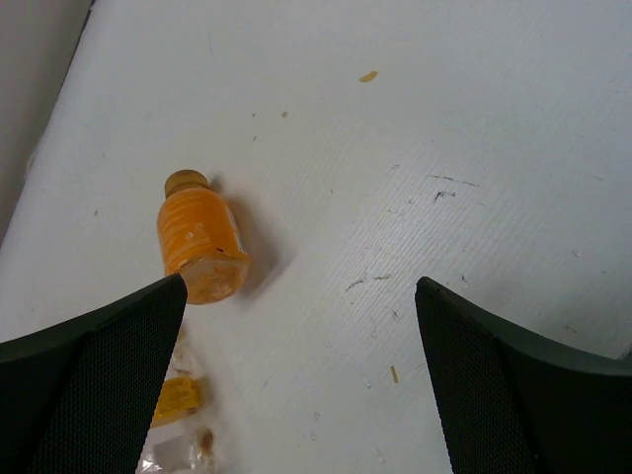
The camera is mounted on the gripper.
Can you tell whether the orange-filled bottle at <198, 234> is broader than 7.3 centimeters? Return JSON.
Answer:
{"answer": false}
